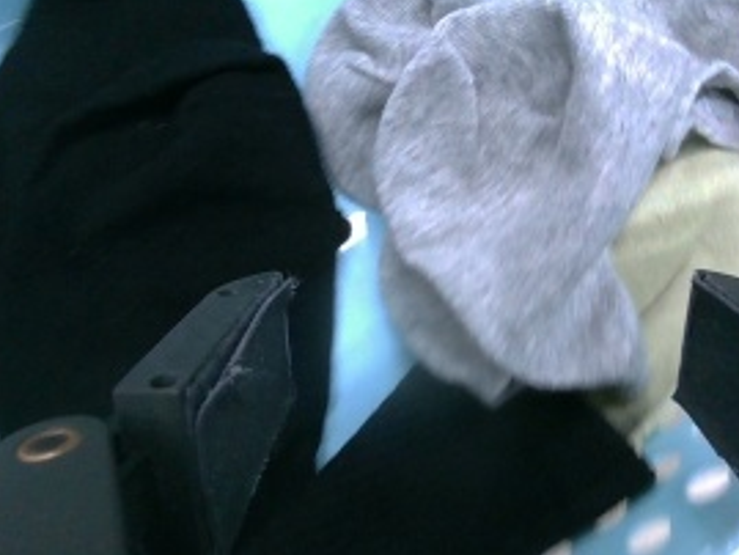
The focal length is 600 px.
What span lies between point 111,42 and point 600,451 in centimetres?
16.2

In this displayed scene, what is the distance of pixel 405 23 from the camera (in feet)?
0.524

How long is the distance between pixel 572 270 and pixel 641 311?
4.2 cm

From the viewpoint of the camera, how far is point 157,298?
0.522ft

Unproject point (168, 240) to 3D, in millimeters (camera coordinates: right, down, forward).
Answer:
(-51, -10, 159)

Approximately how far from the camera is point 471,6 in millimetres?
149

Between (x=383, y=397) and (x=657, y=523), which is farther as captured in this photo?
(x=383, y=397)

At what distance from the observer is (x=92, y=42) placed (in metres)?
0.167

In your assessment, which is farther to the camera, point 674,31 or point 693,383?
point 674,31

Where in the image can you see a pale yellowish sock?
[726, 210]

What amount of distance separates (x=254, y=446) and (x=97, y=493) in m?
0.032

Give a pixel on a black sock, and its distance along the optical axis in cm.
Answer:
(81, 204), 16.0 cm

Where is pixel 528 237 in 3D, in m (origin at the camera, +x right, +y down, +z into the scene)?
(0.038, -0.009, 0.138)

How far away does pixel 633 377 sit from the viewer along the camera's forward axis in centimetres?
13.3

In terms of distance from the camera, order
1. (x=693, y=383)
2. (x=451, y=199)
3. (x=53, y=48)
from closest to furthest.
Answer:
(x=693, y=383)
(x=451, y=199)
(x=53, y=48)

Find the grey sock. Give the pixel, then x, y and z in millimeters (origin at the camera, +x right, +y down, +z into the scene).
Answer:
[520, 190], at (37, -21, 143)

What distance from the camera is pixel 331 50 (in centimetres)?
16.2

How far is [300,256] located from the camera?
16.5 cm

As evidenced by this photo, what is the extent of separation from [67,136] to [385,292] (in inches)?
3.61

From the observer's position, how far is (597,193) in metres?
0.133
